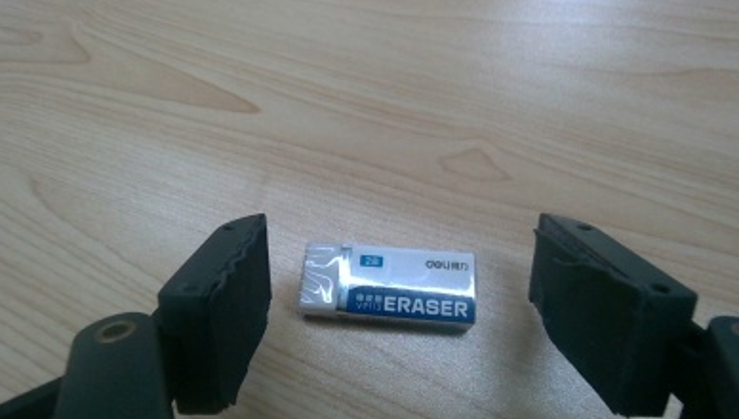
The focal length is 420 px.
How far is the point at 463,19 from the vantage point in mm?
155

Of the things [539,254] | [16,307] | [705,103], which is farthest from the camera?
[705,103]

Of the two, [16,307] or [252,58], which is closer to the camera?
[16,307]

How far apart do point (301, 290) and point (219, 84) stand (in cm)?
8.5

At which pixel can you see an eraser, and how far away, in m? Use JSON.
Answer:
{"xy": [389, 292], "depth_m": 0.100}

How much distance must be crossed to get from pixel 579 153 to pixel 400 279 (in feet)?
0.238

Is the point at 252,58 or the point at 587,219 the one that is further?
the point at 252,58

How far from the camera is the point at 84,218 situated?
124 millimetres

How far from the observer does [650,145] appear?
12.9 cm

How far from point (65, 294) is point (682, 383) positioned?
142 mm

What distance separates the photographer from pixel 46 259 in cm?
11.9

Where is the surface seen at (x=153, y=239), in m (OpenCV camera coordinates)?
(-0.064, 0.009, 0.120)

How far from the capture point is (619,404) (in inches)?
2.60

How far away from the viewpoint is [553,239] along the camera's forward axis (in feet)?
0.275

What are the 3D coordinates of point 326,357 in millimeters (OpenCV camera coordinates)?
(-11, 38, 105)

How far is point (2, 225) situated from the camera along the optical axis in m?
0.124

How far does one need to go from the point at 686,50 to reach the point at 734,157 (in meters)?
0.044

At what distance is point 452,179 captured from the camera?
0.126m
